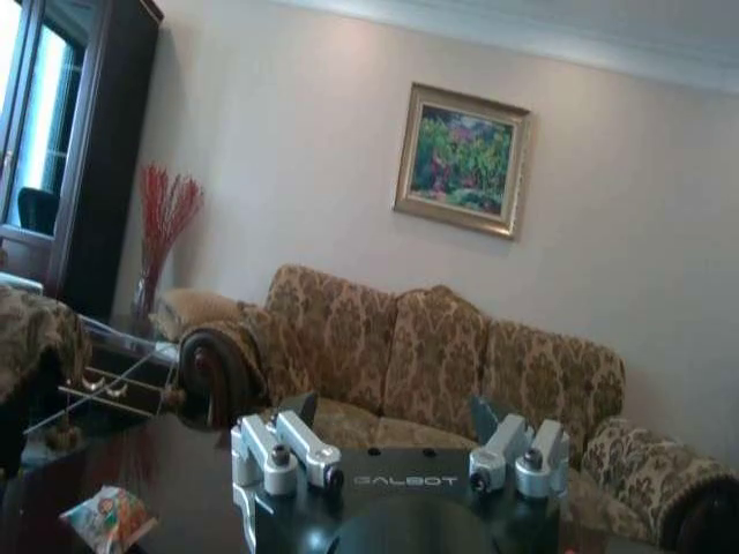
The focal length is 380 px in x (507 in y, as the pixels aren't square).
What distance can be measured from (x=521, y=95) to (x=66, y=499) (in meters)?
2.66

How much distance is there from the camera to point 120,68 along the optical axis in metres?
2.33

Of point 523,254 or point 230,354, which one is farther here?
point 523,254

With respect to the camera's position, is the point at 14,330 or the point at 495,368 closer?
the point at 14,330

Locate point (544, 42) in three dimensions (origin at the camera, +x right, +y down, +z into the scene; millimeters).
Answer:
(1122, -1186, 2481)

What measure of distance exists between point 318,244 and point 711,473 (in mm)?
2088

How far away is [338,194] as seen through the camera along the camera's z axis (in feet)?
8.22

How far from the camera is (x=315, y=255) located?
2.48 m

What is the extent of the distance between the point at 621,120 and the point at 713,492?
5.756 ft

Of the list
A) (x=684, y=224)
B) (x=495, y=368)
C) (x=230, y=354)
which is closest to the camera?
(x=230, y=354)

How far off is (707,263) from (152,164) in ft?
12.04

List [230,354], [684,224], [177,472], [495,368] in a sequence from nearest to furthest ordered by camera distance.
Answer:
[177,472], [230,354], [495,368], [684,224]

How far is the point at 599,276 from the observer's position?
7.794ft

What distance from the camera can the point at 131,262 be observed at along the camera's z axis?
2554 mm

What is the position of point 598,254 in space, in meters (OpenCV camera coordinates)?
(1.425, -0.124, 2.384)

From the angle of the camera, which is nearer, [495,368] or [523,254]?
[495,368]

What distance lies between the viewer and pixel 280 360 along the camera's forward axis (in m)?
1.71

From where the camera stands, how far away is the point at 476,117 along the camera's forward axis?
2.46 m

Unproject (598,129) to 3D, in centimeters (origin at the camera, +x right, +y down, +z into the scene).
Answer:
(145.5, -73.5, 243.4)

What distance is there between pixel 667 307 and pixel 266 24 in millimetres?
2996

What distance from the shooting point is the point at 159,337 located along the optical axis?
198.7cm

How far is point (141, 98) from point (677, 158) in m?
3.55

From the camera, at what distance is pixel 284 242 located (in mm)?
2500
